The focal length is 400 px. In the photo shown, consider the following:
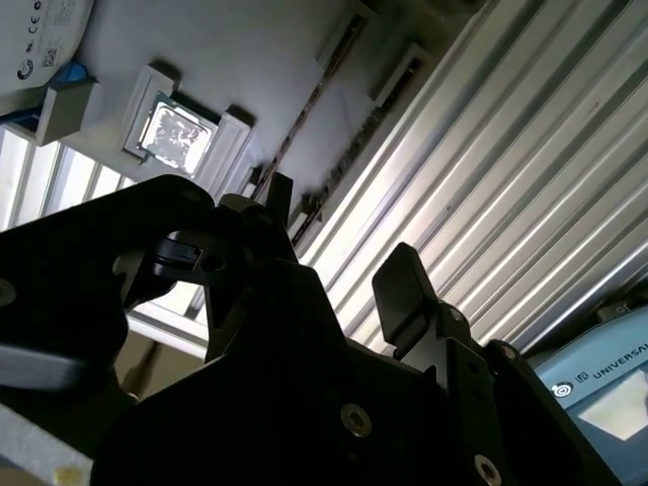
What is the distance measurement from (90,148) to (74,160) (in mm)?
20

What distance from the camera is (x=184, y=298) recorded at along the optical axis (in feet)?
1.01

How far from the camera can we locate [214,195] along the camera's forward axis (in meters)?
0.25

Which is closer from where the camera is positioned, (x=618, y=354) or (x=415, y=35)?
(x=415, y=35)

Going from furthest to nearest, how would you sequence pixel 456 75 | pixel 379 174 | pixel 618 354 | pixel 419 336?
pixel 618 354 → pixel 379 174 → pixel 456 75 → pixel 419 336

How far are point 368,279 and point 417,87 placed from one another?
140mm

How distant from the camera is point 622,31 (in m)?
0.22

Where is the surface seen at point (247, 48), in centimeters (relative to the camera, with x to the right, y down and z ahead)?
(-4.1, -10.6, 21.8)

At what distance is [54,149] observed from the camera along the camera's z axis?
0.25 metres

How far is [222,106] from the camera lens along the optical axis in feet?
0.76

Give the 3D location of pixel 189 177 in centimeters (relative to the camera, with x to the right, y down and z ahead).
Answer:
(-8.1, -4.0, 24.5)

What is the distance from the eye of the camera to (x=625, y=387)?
31.1 centimetres

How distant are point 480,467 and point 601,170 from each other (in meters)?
0.27

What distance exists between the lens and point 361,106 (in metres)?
0.23

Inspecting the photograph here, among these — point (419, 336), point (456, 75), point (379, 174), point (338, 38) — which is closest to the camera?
point (419, 336)

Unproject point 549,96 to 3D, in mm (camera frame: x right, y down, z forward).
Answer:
(136, -88, 238)

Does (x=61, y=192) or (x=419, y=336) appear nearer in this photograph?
(x=419, y=336)

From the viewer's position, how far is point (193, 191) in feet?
0.34

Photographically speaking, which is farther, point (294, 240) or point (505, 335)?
point (505, 335)

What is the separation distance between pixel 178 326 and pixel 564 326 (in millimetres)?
316

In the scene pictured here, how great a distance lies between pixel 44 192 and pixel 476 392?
0.29m

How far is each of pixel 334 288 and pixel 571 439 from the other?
0.23 m

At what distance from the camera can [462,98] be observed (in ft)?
0.78
